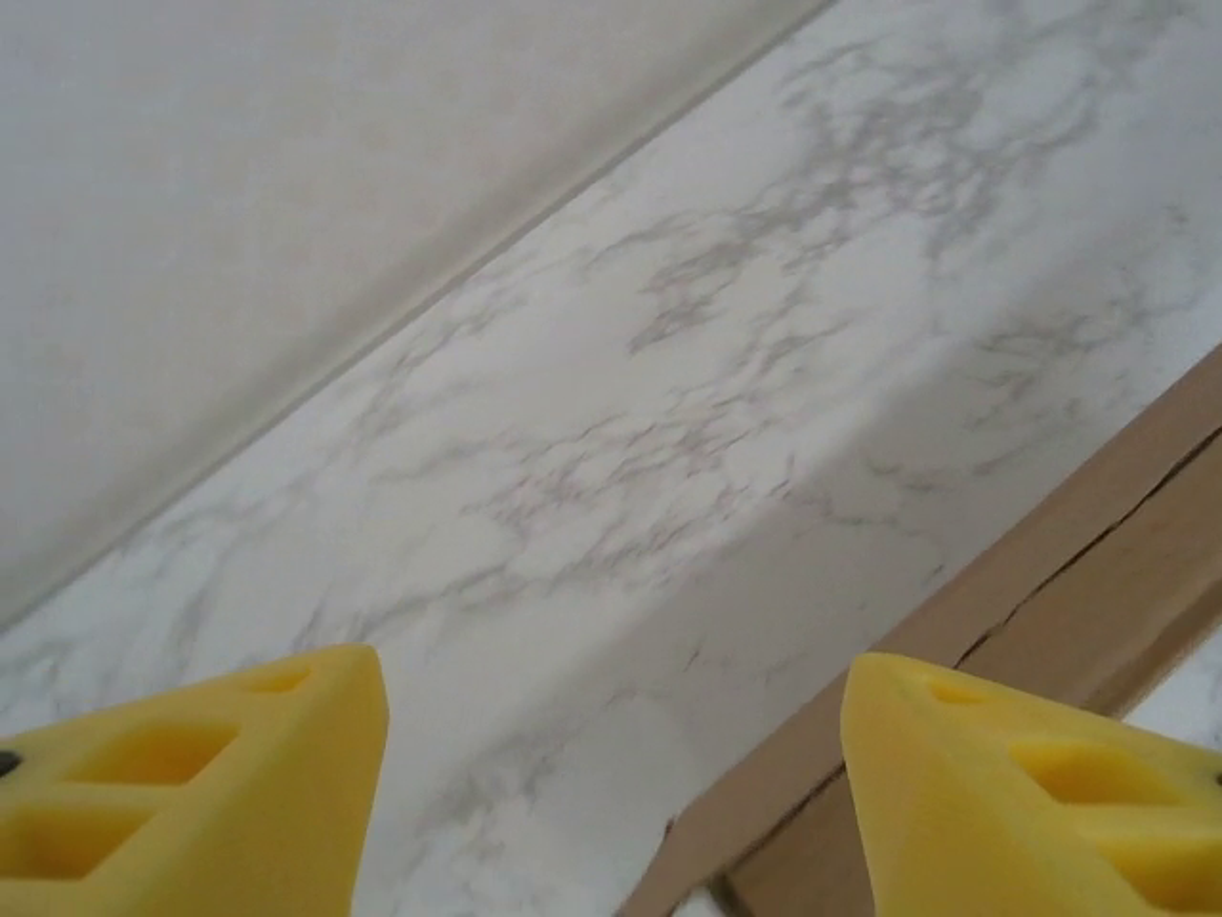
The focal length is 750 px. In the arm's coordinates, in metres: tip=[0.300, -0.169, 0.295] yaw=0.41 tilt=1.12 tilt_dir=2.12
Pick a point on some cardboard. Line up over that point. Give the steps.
Cardboard: pixel (1089, 600)
Where the gripper would land: (802, 875)
Gap right in the picture ≈ 0.092 m
Gap up in the picture ≈ 0.048 m
Picture right, in the arm's axes = (cos(yaw), sin(yaw)) = (cos(0.41), sin(0.41)) = (0.917, 0.399)
Picture up, in the arm's axes = (-sin(yaw), cos(yaw)) = (-0.399, 0.917)
Move = gap right * picture right + gap up * picture up = 0.092 * (0.917, 0.399) + 0.048 * (-0.399, 0.917) = (0.065, 0.081) m
Target = tip + move = (0.300, -0.169) + (0.065, 0.081) = (0.365, -0.088) m
Distance to move = sqrt(0.065^2 + 0.081^2) = 0.104 m
Lined up already (within 0.02 m)? 0.104 >= 0.02, so no
